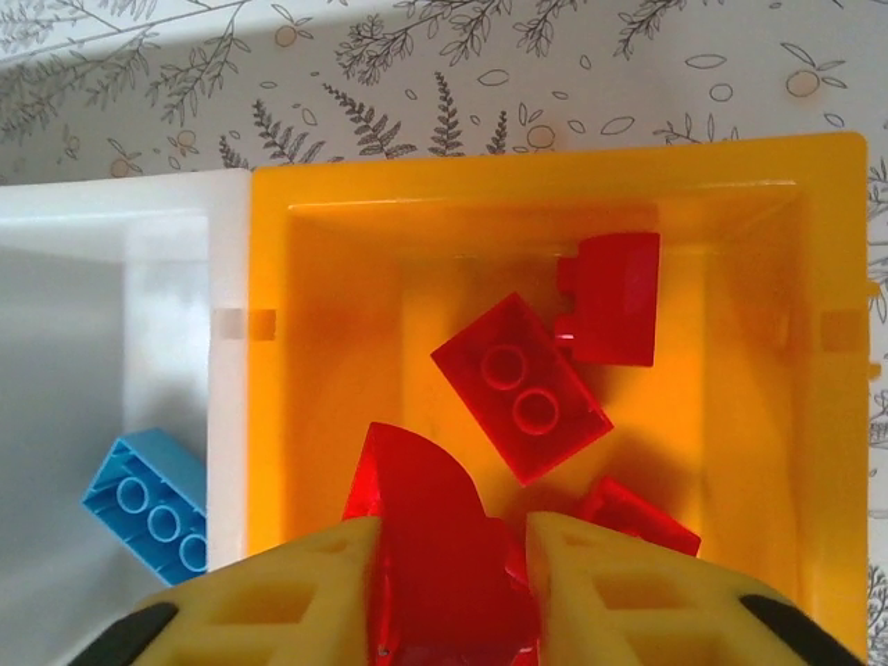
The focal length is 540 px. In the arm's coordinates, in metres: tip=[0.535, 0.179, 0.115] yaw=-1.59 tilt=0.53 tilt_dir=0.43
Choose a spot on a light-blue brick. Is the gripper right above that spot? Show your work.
Light-blue brick: at (146, 502)
Where the gripper would land: (455, 539)
Offset right in the picture ~ -0.130 m
Offset up in the picture ~ -0.018 m, ignoring height (the point only appears above the landing spot because of the viewpoint)
Picture right, in the arm's axes = (cos(yaw), sin(yaw)) = (cos(-1.59), sin(-1.59)) = (-0.019, -1.000)
Picture up, in the arm's axes = (-sin(yaw), cos(yaw)) = (1.000, -0.019)
Move = offset right * picture right + offset up * picture up = -0.130 * (-0.019, -1.000) + (-0.018) * (1.000, -0.019) = (-0.016, 0.130) m
New position = tip + move = (0.535, 0.179) + (-0.016, 0.130) = (0.519, 0.309) m
Distance to move = sqrt((-0.016)**2 + 0.130**2) = 0.131 m
Lined up (within 0.02 m)? 0.131 >= 0.02, so no
